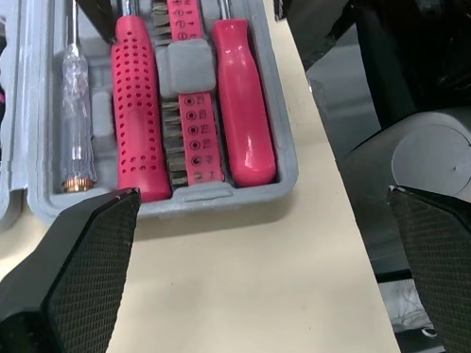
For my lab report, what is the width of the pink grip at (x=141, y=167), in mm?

21mm, roughly.

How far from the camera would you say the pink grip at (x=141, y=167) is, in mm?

That's 163mm.

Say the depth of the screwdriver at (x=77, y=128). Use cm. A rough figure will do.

About 17cm.

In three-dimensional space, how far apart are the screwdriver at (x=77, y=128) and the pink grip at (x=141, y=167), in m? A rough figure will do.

That's roughly 0.04m.

